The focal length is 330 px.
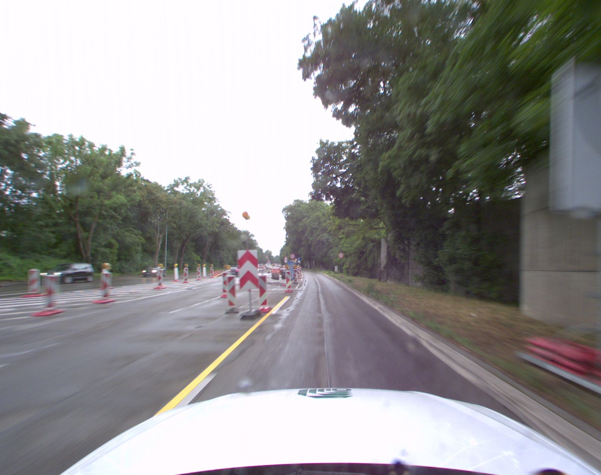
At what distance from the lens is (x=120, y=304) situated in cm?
1449

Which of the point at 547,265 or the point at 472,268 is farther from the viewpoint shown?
the point at 472,268

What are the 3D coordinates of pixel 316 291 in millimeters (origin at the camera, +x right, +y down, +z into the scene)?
(1027, 3233, 19489)

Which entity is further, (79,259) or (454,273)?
(79,259)

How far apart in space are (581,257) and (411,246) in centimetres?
1767

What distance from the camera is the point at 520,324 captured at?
21.9 feet

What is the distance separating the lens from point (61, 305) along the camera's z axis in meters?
12.8

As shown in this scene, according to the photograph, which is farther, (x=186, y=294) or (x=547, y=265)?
(x=186, y=294)

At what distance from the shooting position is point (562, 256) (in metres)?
6.99

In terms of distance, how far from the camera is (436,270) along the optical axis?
1707cm

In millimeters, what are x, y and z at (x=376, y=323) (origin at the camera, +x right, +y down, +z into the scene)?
(2059, 2268, 8490)

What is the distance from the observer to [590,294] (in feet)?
20.9

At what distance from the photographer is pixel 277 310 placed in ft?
36.9

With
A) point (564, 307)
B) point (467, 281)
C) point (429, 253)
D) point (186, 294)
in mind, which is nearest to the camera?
point (564, 307)

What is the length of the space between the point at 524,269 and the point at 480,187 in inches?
113

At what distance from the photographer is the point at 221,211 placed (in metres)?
62.7

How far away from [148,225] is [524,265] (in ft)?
172

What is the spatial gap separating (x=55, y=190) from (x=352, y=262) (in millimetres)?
32586

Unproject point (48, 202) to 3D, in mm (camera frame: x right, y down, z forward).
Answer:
(-22436, -2974, 31140)

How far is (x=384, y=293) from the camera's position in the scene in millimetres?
14723

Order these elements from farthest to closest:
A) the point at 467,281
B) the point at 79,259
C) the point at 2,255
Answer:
the point at 79,259
the point at 2,255
the point at 467,281

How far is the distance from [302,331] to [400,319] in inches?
103

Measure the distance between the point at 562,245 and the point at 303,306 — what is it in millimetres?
8013
